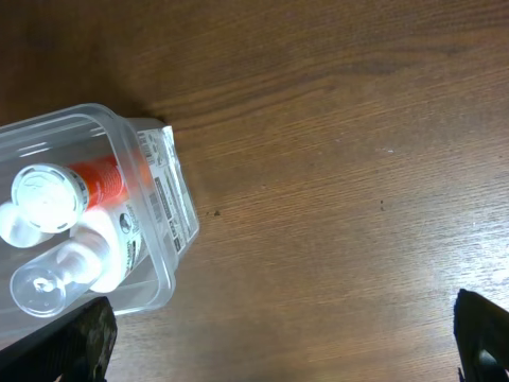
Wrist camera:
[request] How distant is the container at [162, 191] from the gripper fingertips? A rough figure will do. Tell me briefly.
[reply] Something like 17 centimeters.
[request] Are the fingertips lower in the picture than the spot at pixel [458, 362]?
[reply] No.
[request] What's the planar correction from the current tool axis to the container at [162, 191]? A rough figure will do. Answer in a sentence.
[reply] Move the gripper 8 centimeters to the left and 3 centimeters down.
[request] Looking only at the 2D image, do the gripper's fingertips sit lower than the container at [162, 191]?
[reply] Yes.
